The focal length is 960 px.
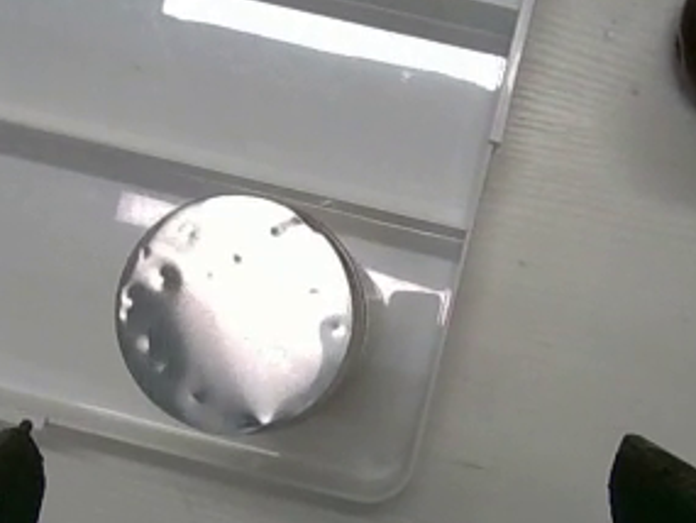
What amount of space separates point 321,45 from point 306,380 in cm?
19.3

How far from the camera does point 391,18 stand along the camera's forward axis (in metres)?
0.381

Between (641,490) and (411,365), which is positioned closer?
(641,490)

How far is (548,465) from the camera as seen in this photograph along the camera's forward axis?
36.6cm

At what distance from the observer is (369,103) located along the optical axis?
37.7cm

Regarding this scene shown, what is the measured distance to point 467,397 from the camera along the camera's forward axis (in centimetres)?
37.0

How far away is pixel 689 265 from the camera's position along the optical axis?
0.369m

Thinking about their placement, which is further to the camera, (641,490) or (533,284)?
(533,284)

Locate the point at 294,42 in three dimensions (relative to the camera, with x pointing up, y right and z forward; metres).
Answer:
(0.084, -0.021, 0.381)

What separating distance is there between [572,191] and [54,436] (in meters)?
0.226

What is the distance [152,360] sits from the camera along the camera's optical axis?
8.88 inches

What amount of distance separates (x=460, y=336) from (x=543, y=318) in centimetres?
3.3

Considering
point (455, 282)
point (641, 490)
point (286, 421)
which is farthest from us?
point (455, 282)

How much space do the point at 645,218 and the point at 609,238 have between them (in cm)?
1.6

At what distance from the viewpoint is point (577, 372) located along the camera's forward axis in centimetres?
36.8

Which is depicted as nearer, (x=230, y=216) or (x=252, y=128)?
(x=230, y=216)

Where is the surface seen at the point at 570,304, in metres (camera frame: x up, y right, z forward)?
(-0.017, 0.086, 0.371)

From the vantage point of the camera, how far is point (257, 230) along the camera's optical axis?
22.7cm

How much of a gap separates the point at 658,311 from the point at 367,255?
115 mm

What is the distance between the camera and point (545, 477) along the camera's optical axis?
365 millimetres

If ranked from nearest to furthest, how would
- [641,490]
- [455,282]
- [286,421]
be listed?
[641,490], [286,421], [455,282]

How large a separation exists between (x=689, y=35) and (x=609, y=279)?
9.4cm

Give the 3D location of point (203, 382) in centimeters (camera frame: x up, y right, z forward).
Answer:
(-2.9, -3.4, 22.4)
